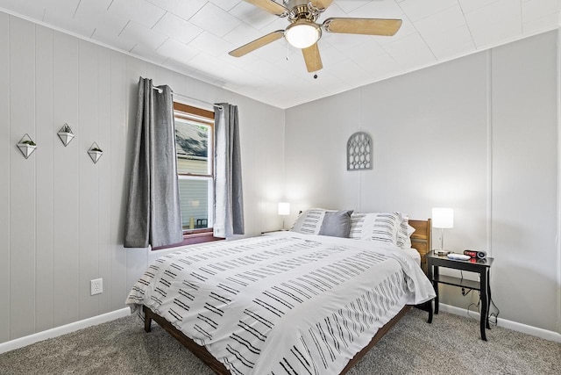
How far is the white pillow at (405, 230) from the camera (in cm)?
286.5
